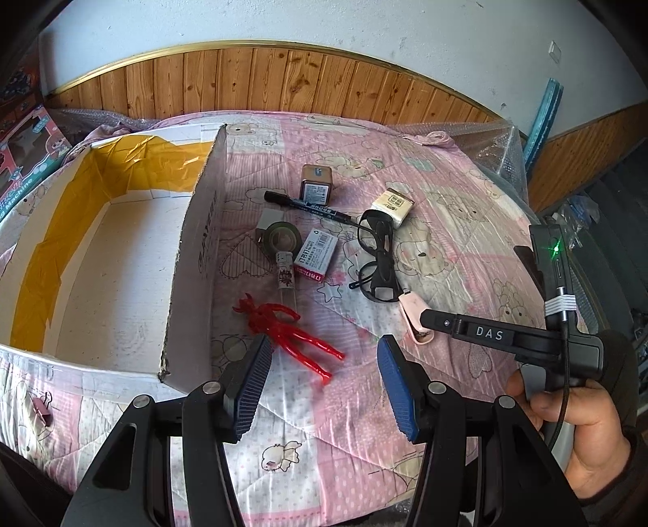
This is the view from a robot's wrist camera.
So how far away from us is the open cardboard box at [190, 259] in this picture? -> 15.6 cm.
Is pixel [454, 246] more in the foreground than the wood-panelled wall at [284, 81]? Reply YES or NO. -> YES.
the depth at the small tin at [317, 184]? -> 34.4 cm.
camera to pixel [226, 223] distance pls -> 32.0 cm.
Verify: the pink stapler at [413, 318] has smaller depth from the camera than the black marker at [308, 206]. Reply YES or NO. -> YES.
What distance separates the tape roll at [282, 239] from the camera? -> 30.4 cm.
Work out which of the red-and-white staple box at [316, 255] and the tissue pack at [395, 204] is closer to the camera. -> The red-and-white staple box.
How far back from the lens is pixel [411, 198]? -> 45.1 cm.
